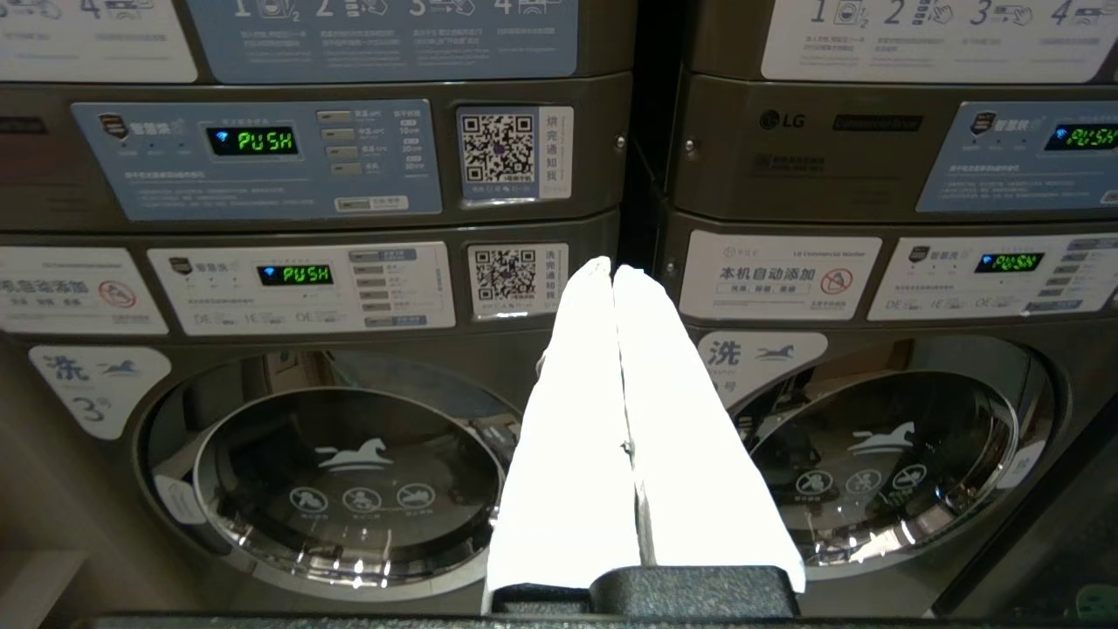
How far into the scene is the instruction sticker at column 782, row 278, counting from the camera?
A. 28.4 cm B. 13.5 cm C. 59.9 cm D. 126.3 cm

C

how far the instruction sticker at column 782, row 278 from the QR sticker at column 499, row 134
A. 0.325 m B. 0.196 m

A

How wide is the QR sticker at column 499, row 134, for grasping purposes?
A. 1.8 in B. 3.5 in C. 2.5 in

C

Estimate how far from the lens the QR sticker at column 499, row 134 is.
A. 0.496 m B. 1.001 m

A

